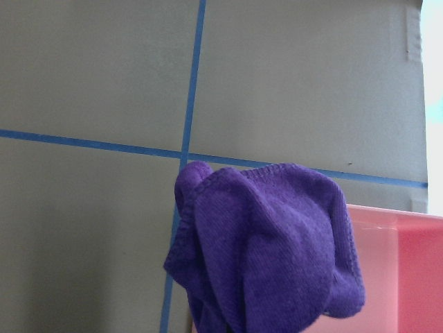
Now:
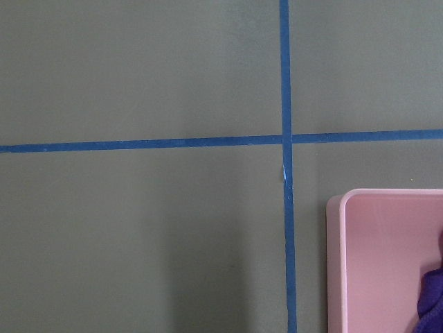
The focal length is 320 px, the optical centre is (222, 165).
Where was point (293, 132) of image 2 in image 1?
[189, 151]
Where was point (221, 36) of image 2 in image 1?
[145, 68]
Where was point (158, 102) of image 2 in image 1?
[81, 107]
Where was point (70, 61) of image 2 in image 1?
[2, 55]
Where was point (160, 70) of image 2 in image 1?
[88, 82]
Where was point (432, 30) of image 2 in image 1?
[291, 99]
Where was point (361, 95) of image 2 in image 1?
[241, 133]
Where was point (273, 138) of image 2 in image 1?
[174, 153]
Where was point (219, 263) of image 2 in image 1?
[112, 249]
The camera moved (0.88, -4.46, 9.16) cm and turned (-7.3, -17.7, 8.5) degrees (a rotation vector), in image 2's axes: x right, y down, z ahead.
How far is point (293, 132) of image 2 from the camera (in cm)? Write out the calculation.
Same point in image 1: (189, 151)
Lens distortion: small
Corrected for the turn = (189, 151) rotated by (7.3, 17.7, -8.5) degrees = (284, 107)
Parallax in y = 107 − 132 = -25 px
Pixels from centre = 107 − 165 = -58 px
Depth = (focal length × move down − pixels from centre × move ahead) / parallax = (320 × (-4.46) − (-58) × 9.16) / (-25) = (-1427.2 − (-531.28)) / (-25) = -895.92 / (-25) = 35.8 cm
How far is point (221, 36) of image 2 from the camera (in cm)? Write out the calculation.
Same point in image 1: (145, 68)
Lens distortion: small
Corrected for the turn = (145, 68) rotated by (7.3, 17.7, -8.5) degrees = (227, 31)
Parallax in x = 227 − 221 = 6 px, too small to triangulate
Depth ≈ 36.9 cm
